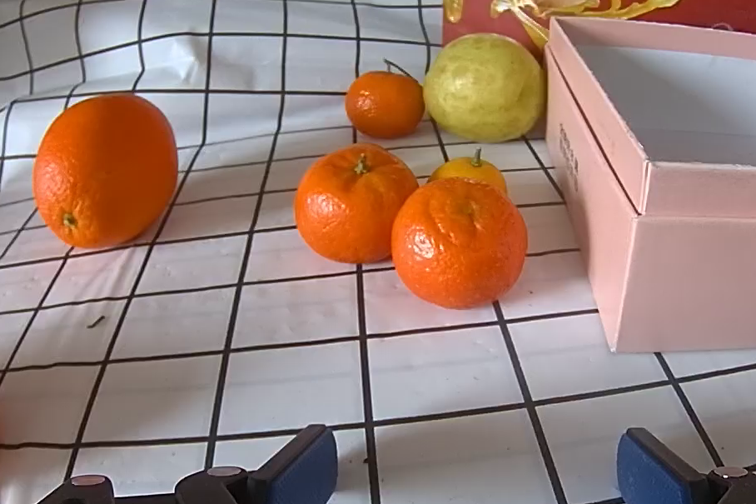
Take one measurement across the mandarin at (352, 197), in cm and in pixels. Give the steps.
Physical size ≈ 4.8 cm
Edges: (327, 257), (375, 145)
Apparent size = sqrt((375 - 327)^2 + (257 - 145)^2) = 122 px
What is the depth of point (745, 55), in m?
0.325
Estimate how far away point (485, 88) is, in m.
0.307
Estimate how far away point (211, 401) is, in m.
0.183
